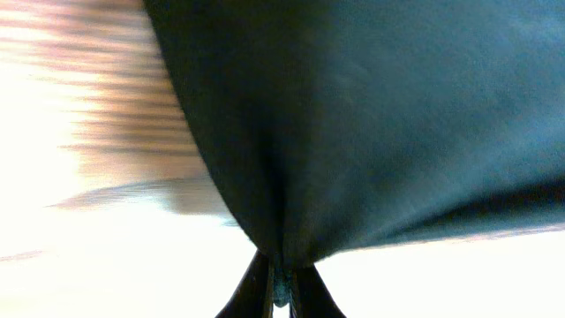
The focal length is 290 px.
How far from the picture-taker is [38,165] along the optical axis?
0.253 feet

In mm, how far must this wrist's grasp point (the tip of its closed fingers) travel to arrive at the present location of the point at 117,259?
55

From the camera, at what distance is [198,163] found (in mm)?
80

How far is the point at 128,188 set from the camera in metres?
0.082

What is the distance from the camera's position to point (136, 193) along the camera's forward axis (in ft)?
0.275

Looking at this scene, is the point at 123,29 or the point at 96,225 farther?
the point at 96,225

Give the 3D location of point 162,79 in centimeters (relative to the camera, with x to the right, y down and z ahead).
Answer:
(-2.9, -1.9, 6.9)

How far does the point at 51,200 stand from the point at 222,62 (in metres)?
0.065

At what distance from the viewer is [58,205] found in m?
0.084

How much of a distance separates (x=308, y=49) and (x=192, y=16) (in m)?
0.027

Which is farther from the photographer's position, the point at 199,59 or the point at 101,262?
the point at 101,262

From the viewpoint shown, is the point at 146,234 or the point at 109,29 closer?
the point at 109,29

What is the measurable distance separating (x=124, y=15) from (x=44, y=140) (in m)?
0.040

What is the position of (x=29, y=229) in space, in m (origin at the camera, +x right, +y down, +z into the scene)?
(-0.078, 0.021, 0.087)

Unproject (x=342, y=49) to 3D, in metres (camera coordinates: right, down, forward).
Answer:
(0.014, -0.027, 0.069)

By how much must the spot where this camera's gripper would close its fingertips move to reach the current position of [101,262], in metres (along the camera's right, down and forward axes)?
(-0.060, 0.001, 0.001)

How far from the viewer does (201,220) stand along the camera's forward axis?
0.299ft

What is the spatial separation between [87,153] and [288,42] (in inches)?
2.39

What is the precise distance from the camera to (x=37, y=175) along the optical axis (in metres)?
0.079

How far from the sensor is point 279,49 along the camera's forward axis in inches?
2.68

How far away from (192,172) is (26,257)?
0.211ft

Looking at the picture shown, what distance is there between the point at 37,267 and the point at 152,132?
66 mm

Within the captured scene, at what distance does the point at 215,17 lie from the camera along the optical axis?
2.51 inches
